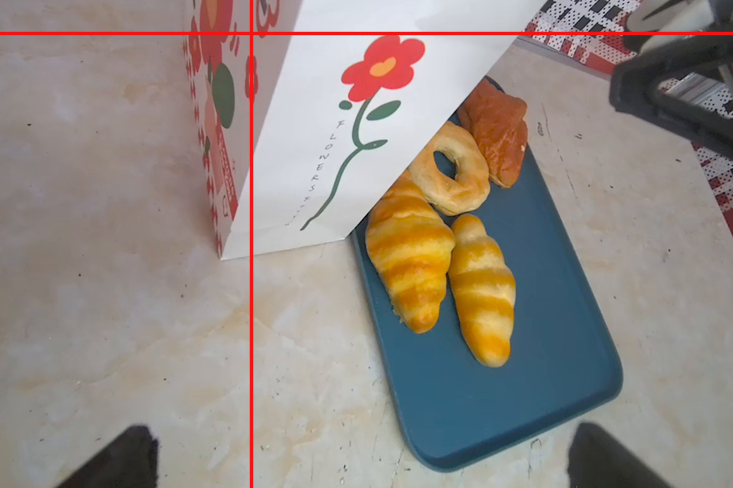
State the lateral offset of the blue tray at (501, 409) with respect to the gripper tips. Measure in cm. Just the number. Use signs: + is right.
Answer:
12.5
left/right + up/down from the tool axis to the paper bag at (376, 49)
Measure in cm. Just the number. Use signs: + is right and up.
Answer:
[0.8, 6.2]
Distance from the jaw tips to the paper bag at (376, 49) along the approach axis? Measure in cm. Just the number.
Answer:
12.8
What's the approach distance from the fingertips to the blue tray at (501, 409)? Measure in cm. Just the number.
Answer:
20.0
